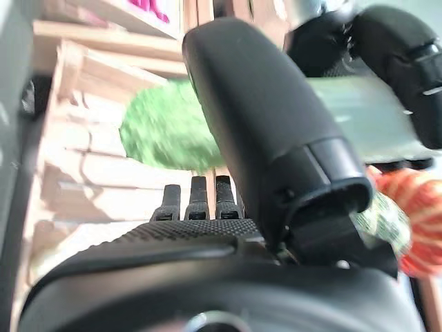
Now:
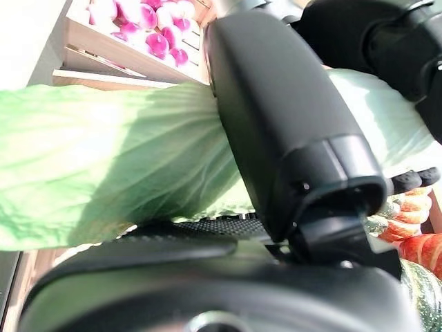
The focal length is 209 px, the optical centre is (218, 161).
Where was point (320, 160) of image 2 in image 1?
moved
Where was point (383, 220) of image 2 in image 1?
hidden
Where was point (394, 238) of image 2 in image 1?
hidden
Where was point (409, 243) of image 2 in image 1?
hidden
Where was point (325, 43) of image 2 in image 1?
out of view
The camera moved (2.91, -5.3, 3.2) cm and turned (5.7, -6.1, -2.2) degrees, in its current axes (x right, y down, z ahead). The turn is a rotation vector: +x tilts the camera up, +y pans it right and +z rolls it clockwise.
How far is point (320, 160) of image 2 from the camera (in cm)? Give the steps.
Same point in image 1: it moved, so can't triangulate
Depth by eye ≈ 4.9 cm
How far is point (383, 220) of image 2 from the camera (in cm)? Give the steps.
Same point in image 1: hidden, so can't triangulate
Depth by eye ≈ 32.9 cm
